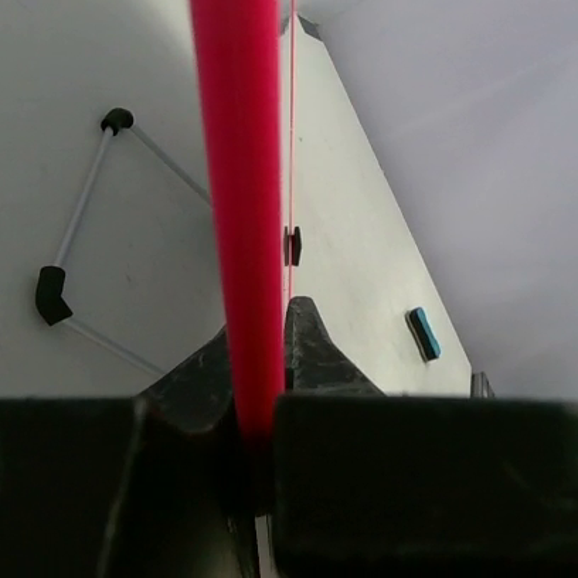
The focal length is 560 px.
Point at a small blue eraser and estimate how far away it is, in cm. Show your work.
Pixel: (429, 350)
Endpoints: (412, 311), (433, 359)
Apparent size = √((433 - 412)² + (359 - 311)²) = 52 px
Physical size ≈ 7.2 cm
Distance from the camera = focal length × physical size / apparent size = 560 × 7.2 / 52 = 77.5 cm
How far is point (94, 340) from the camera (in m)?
0.256
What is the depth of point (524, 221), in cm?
102.2
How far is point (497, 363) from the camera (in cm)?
110.1
